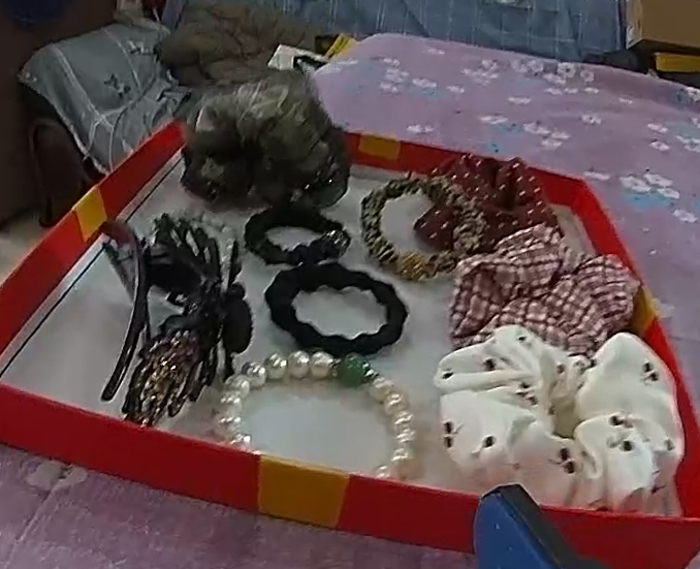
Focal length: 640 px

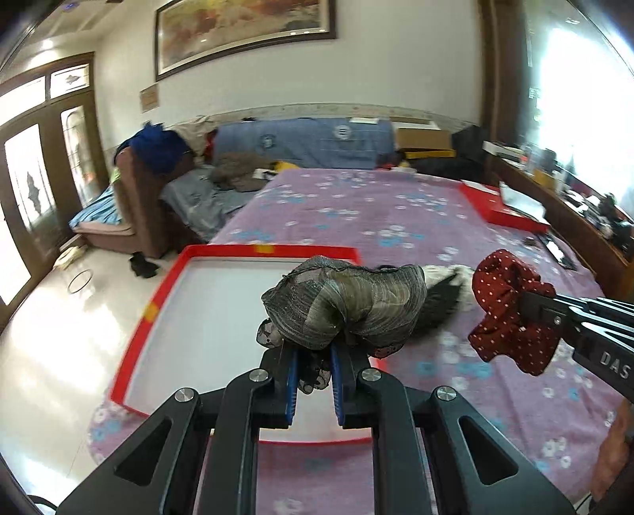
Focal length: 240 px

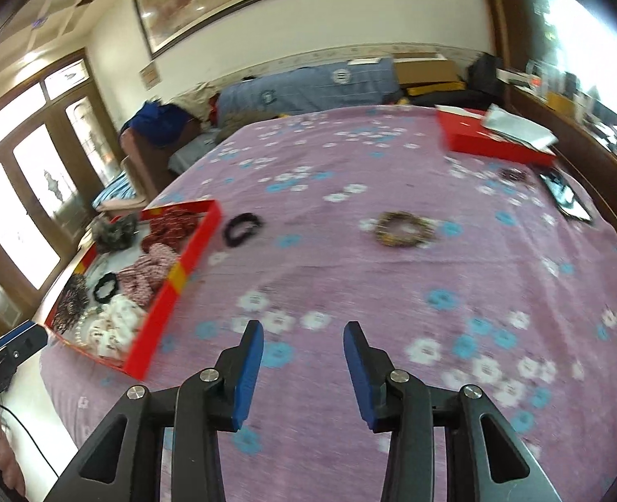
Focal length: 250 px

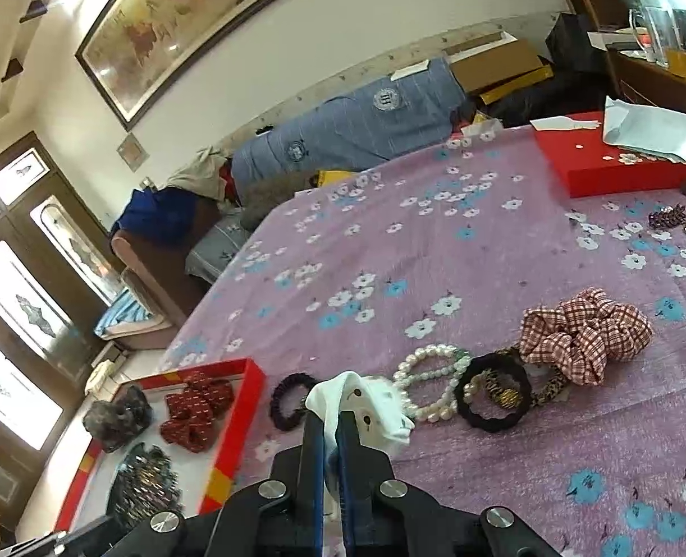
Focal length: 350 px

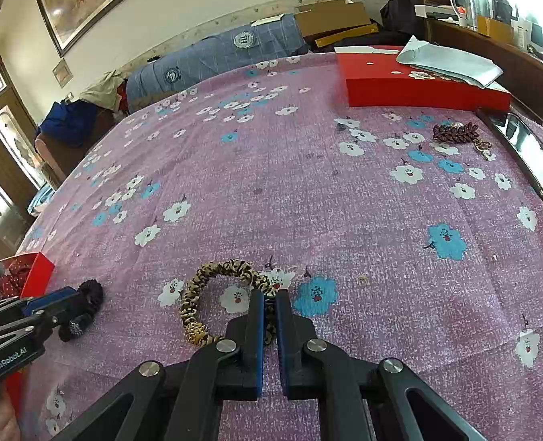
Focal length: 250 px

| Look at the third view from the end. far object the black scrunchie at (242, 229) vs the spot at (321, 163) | spot at (321, 163) |
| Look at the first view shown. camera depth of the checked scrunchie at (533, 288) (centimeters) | 26.7 |
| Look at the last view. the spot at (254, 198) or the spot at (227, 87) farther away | spot at (227, 87) |
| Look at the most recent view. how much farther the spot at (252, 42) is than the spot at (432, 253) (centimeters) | 106.9 |
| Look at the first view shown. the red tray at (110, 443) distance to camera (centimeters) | 17.6 |
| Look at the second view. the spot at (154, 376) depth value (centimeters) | 20.1 |
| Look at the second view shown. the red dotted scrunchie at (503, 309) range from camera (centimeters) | 12.6 |
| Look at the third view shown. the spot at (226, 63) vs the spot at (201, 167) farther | spot at (226, 63) |
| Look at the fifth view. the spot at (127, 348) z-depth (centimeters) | 12.7 |
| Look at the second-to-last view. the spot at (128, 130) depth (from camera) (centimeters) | 230.6 |
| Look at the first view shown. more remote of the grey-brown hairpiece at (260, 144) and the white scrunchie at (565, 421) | grey-brown hairpiece |
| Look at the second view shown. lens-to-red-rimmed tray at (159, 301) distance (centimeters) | 26.6 |
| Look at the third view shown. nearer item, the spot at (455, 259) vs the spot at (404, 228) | spot at (455, 259) |
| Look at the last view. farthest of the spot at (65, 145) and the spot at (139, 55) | spot at (139, 55) |
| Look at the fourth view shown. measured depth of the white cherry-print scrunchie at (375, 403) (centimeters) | 12.4 |
